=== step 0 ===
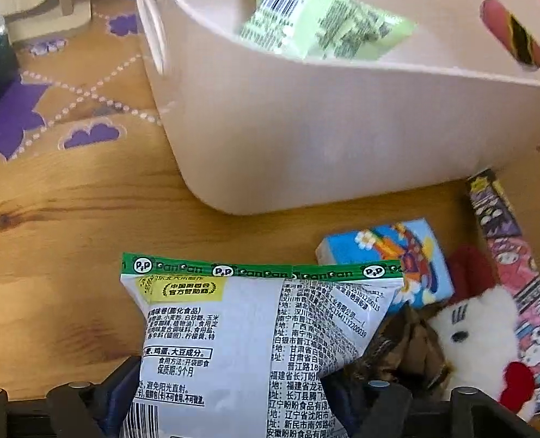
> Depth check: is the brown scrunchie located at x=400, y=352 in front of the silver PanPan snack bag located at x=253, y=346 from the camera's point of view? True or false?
false
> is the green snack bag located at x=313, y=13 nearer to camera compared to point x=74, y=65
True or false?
true
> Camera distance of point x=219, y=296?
about 128 millimetres
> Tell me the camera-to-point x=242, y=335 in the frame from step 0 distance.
about 119 millimetres
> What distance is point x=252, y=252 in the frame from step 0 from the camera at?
about 202 millimetres
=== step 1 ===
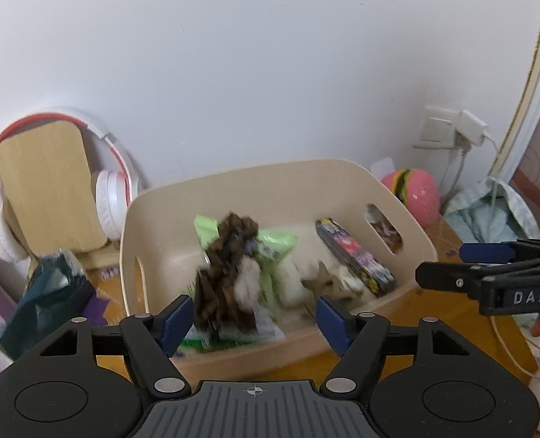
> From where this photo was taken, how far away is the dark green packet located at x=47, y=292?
about 257 millimetres
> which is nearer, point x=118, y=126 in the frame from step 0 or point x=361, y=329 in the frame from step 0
point x=361, y=329 in the frame from step 0
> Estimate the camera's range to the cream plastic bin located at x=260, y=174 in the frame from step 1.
about 356 millimetres
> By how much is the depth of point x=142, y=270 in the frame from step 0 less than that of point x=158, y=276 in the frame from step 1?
201 millimetres
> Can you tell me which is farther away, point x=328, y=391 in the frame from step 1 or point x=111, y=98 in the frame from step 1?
point x=111, y=98 in the frame from step 1
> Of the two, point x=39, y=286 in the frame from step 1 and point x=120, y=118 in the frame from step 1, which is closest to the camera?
point x=39, y=286 in the frame from step 1
